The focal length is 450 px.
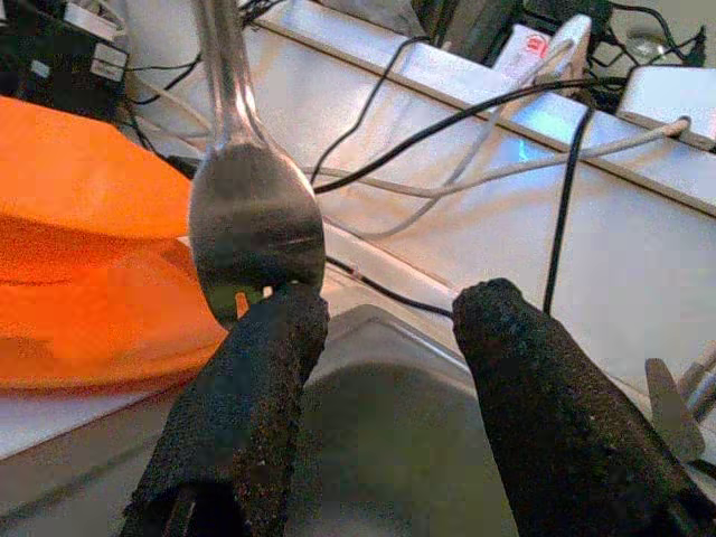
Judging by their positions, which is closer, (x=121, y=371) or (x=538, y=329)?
(x=538, y=329)

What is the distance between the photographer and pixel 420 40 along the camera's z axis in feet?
1.436

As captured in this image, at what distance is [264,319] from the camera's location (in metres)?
0.084

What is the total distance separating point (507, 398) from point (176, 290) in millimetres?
236

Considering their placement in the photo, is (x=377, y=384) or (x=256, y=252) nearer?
(x=256, y=252)

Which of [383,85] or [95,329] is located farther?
[383,85]

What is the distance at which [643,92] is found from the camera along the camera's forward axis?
1.145ft

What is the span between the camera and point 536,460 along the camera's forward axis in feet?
0.221

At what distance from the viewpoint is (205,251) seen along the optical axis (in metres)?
0.129

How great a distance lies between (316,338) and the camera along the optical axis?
0.094m

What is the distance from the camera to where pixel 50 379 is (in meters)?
0.161

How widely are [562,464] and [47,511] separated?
0.147 meters

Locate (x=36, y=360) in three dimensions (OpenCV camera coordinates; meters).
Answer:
(-0.124, 0.038, 0.173)

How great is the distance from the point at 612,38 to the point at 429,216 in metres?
0.253

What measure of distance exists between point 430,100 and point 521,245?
171mm

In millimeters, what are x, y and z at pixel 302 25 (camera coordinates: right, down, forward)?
(-58, -256, 482)

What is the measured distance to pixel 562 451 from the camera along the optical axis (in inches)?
2.49
